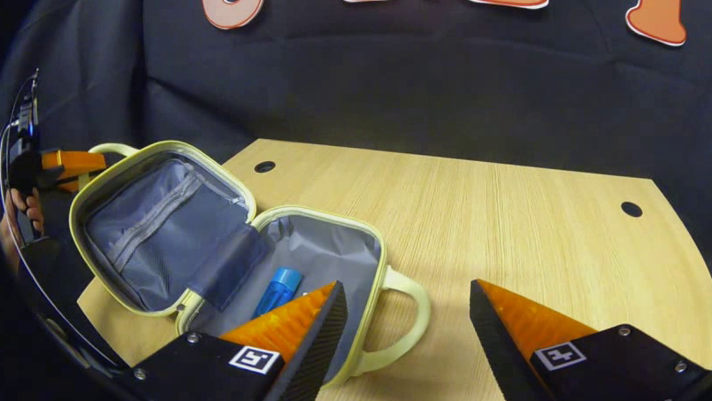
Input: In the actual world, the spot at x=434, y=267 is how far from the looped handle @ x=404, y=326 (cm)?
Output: 11.1 cm.
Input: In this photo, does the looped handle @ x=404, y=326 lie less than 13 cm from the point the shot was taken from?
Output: No.
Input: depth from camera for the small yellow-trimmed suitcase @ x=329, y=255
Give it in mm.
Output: 423 mm.
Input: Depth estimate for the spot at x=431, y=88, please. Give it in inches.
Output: 18.9 in.
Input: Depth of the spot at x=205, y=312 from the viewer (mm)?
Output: 292 mm.
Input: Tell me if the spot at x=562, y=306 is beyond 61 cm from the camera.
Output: No.
